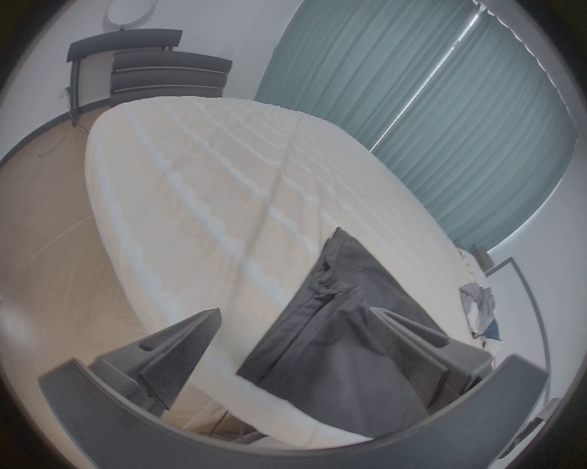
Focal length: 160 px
pixel 203,329 observed depth: 7.1 cm
pixel 303,301 depth from viewpoint: 14.5 cm
pixel 416,199 observed depth: 97.6 cm
depth reading for pixel 295,274: 16.2 cm
foreground pick, pixel 181,267 vs pixel 314,303: Pixel 181,267
line length pixel 181,267 to pixel 314,303: 12.4 cm
sensor-to-pixel 430,152 distance: 105.1 cm
